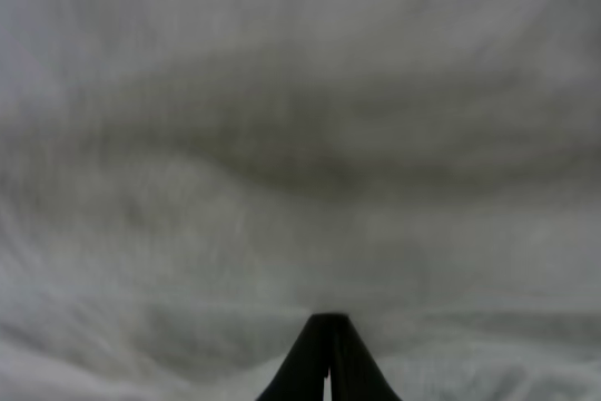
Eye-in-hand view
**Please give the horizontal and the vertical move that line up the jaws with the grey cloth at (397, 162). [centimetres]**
right 1.8 centimetres; up 4.2 centimetres

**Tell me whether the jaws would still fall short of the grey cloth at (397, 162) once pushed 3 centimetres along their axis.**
no

